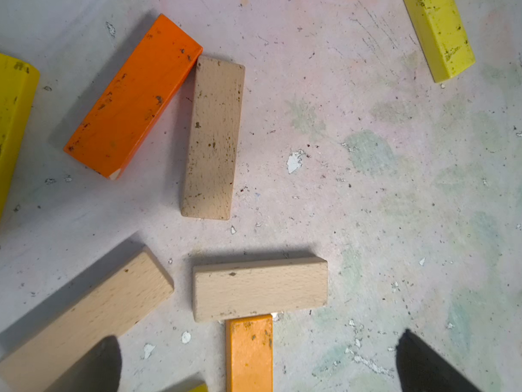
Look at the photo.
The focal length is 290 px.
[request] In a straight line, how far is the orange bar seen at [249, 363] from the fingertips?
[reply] 11 centimeters
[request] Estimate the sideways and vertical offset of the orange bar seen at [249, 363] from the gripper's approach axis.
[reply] left: 1 centimeter, down: 9 centimeters
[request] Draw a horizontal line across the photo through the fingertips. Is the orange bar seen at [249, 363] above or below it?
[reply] below
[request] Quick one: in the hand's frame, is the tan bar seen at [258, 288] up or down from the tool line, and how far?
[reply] down: 5 centimeters
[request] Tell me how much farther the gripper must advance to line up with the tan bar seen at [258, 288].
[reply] 7 centimeters
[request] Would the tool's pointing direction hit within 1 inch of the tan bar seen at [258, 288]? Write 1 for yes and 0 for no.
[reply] 0
